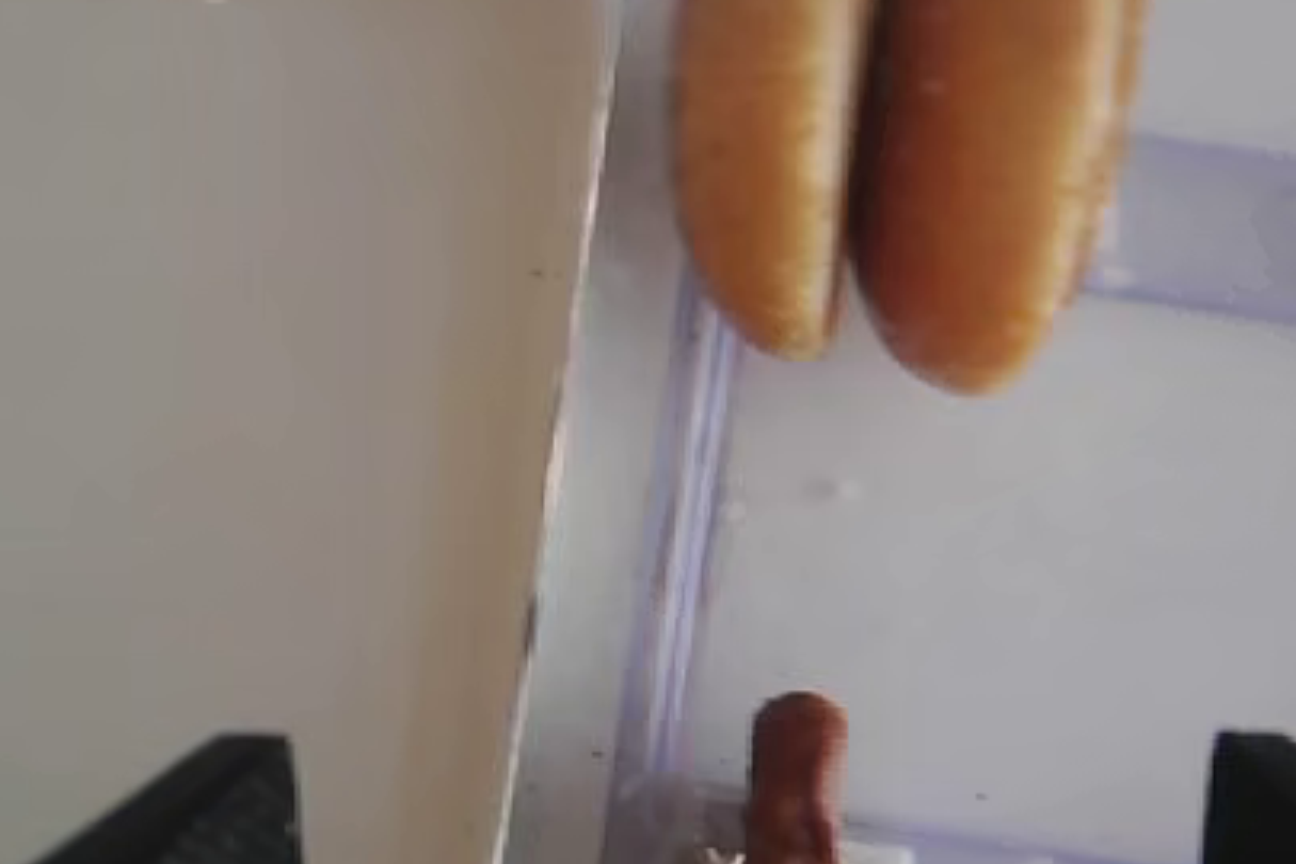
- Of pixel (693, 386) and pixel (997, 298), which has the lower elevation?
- Pixel (693, 386).
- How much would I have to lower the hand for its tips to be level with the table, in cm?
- ~19.8 cm.
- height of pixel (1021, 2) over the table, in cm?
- ~9.1 cm.
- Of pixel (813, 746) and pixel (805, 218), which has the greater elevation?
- Pixel (805, 218).
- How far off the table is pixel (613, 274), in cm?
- ~0.0 cm.
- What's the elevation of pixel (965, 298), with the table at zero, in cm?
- ~8.1 cm.
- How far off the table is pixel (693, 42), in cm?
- ~9.2 cm.
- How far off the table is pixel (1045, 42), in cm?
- ~9.3 cm.
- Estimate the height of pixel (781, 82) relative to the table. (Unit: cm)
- ~10.0 cm.
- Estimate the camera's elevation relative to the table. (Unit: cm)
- ~31.9 cm.
